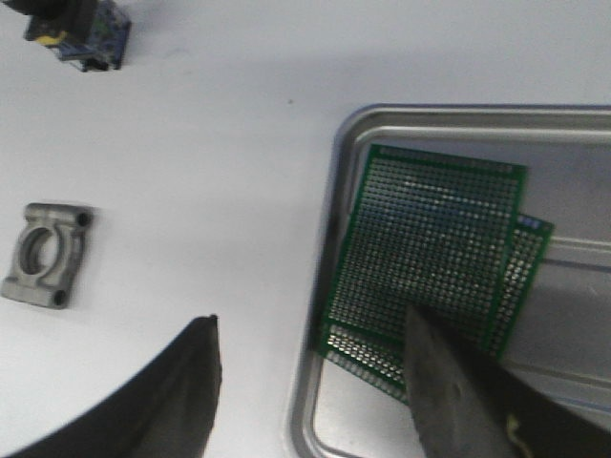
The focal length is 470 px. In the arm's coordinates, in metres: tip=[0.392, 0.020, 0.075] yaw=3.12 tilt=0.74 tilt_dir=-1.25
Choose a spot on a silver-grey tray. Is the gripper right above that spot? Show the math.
Silver-grey tray: pixel (558, 352)
Going straight down, the gripper lands at: (368, 357)
Gap right in the image: about 0.064 m
Gap up in the image: about -0.001 m
Image right, in the arm's axes = (cos(yaw), sin(yaw)) = (cos(3.12), sin(3.12)) = (-1.000, 0.022)
Image up, in the arm's axes = (-sin(yaw), cos(yaw)) = (-0.022, -1.000)
Move = gap right * image right + gap up * image up = 0.064 * (-1.000, 0.022) + (-0.001) * (-0.022, -1.000) = (-0.064, 0.002) m
New position = tip + move = (0.392, 0.020) + (-0.064, 0.002) = (0.328, 0.022) m
Distance to move = sqrt((-0.064)^2 + 0.002^2) = 0.064 m
Lined up (within 0.02 m)? 0.064 >= 0.02, so no
